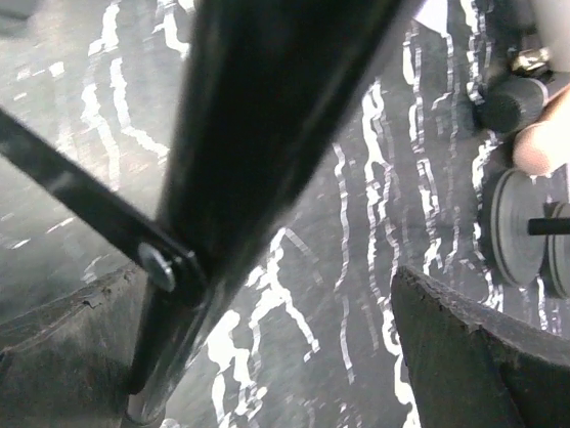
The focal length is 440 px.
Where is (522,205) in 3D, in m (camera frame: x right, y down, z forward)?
(0.221, -0.008, 0.414)

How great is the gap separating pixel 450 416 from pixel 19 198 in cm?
15.5

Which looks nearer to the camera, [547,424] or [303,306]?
[547,424]

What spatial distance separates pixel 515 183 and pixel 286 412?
308 millimetres

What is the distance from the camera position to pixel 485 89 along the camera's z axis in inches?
16.37

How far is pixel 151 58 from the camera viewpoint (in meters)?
0.195

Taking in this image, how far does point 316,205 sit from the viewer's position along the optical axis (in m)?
0.260

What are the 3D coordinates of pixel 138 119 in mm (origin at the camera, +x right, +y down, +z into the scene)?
(-63, -41, 190)

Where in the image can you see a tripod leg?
[260,124]

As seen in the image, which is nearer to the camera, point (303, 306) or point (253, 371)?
point (253, 371)

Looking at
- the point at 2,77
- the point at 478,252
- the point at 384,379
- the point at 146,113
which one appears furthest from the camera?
the point at 478,252

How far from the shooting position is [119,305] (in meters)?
0.120

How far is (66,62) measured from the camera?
0.171m

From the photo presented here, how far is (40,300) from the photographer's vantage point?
160 mm

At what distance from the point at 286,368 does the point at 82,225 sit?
130mm

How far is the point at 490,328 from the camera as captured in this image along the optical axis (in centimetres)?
8.9

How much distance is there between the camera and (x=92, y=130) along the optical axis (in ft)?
0.579

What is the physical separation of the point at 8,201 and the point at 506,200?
0.384m
